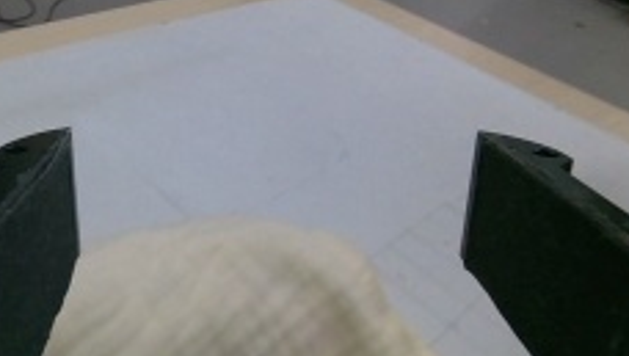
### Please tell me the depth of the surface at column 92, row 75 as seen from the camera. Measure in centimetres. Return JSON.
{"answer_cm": 38.2}

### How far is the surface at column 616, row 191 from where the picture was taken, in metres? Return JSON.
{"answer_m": 0.423}

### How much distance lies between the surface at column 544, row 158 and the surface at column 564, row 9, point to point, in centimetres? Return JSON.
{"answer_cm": 311.6}

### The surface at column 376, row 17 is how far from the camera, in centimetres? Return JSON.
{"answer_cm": 61.2}

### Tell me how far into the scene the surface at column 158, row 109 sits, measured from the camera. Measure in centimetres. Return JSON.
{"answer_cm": 37.2}

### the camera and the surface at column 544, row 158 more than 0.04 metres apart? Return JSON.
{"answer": true}

